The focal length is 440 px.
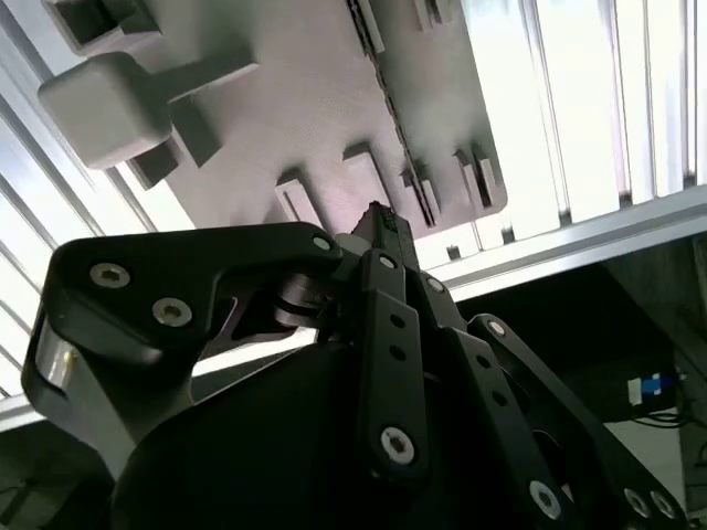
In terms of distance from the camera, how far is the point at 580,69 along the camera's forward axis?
252 mm

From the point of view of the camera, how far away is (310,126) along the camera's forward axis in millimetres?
267

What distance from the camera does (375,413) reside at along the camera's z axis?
70mm

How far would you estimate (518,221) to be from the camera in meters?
0.30

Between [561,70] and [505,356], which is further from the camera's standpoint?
[561,70]

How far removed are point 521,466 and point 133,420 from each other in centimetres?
6.3

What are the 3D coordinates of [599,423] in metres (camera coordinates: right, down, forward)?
(0.056, 0.037, 0.099)

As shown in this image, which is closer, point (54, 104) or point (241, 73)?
point (54, 104)

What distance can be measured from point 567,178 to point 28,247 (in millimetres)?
393

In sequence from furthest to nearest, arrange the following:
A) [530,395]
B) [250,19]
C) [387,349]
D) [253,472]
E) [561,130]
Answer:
[561,130]
[250,19]
[530,395]
[387,349]
[253,472]

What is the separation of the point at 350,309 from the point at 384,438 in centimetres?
4.5

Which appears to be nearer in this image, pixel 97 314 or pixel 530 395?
pixel 97 314

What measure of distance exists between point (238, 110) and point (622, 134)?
23.8cm

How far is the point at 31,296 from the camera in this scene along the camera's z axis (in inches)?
13.96

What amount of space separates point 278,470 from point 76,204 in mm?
318

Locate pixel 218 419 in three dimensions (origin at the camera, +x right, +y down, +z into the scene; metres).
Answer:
(-0.020, 0.023, 0.065)

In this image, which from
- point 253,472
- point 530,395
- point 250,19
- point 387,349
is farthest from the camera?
point 250,19

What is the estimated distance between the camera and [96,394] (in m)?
0.07

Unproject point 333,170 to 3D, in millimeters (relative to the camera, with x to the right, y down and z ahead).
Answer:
(-12, -58, 281)

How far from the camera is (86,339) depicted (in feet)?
0.24

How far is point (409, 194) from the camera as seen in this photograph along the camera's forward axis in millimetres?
264

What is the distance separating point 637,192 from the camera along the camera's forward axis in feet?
0.94
